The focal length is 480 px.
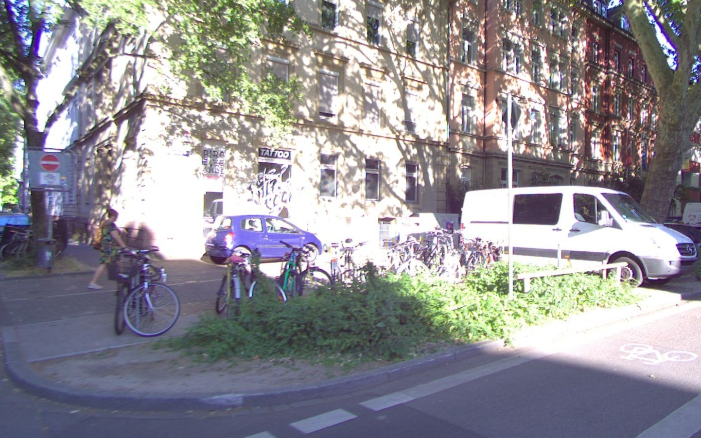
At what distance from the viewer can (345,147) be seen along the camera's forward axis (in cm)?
2056

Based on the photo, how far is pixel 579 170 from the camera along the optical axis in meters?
32.4

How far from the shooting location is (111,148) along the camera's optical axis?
64.8 feet

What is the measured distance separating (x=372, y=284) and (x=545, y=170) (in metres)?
25.3

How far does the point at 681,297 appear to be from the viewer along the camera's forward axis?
9.48 meters

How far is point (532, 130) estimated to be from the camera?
92.2 feet

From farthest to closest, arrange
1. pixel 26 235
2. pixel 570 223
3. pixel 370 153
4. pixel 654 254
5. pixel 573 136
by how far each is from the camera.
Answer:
pixel 573 136 > pixel 370 153 > pixel 26 235 > pixel 570 223 > pixel 654 254

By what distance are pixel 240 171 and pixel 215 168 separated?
0.87 meters

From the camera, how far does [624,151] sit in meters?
36.1

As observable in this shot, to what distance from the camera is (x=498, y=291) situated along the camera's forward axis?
320 inches

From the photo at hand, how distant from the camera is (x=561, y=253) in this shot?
10.0 meters

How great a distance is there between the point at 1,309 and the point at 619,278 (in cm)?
1063

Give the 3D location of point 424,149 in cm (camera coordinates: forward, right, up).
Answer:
(2338, 361, 327)

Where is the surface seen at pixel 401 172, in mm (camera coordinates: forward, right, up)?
(22507, 2408, 2087)

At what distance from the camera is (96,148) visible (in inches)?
884

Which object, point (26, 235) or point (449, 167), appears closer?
point (26, 235)

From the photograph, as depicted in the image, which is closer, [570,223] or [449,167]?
[570,223]

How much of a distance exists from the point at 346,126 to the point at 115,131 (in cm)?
918

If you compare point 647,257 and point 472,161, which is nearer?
point 647,257

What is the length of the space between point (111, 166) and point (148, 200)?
514cm

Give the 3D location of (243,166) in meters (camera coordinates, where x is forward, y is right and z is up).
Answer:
(17.85, -3.87, 1.83)

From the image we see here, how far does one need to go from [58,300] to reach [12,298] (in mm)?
1102

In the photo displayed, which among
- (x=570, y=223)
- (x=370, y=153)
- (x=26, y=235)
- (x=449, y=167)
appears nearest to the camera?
(x=570, y=223)
